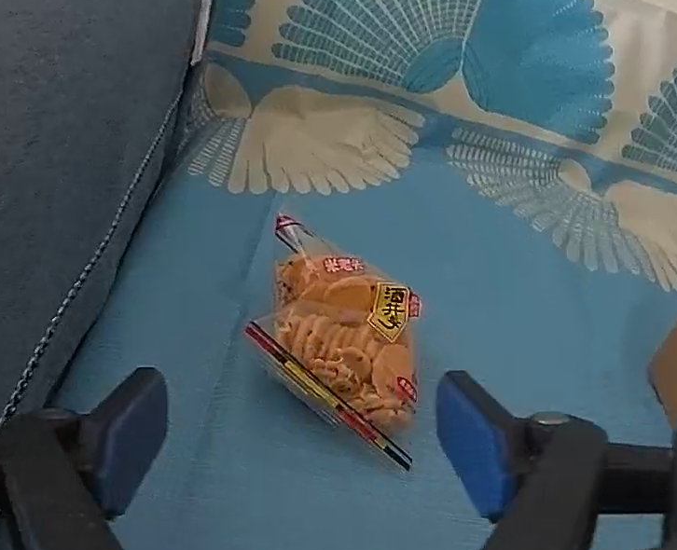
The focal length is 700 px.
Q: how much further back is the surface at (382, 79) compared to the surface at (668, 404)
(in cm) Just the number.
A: 16.2
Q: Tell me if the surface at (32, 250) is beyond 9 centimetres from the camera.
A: Yes
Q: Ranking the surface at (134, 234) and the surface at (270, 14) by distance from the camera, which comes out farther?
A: surface at (270, 14)
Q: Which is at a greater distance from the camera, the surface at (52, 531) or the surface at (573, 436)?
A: surface at (573, 436)
